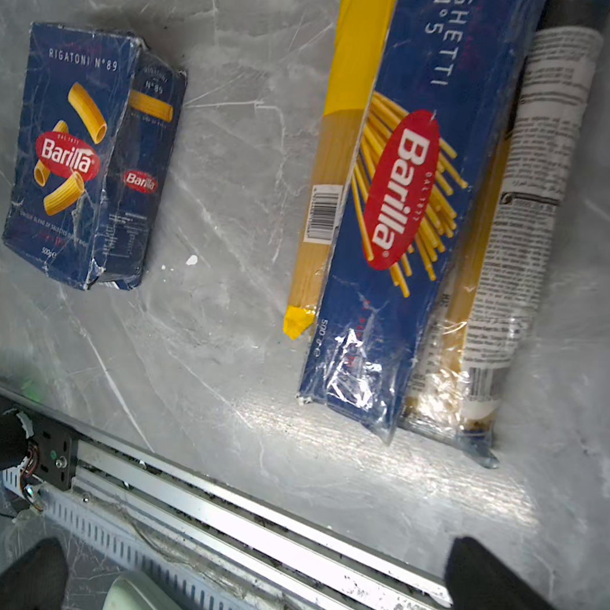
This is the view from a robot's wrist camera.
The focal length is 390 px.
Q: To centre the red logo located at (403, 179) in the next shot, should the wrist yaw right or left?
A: right
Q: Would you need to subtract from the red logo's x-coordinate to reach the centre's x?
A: yes
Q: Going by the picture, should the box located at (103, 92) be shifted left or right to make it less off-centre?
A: right
